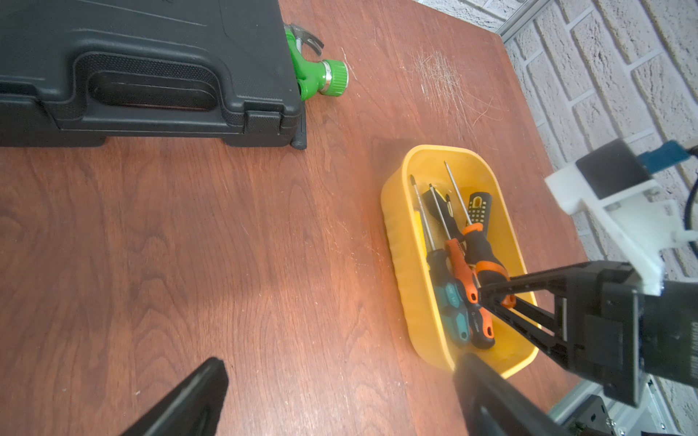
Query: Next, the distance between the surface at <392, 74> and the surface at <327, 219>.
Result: Somewhere around 27.4 cm.
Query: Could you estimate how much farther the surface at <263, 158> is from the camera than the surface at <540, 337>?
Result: by 8.4 cm
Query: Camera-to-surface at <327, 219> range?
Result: 28.3 cm.
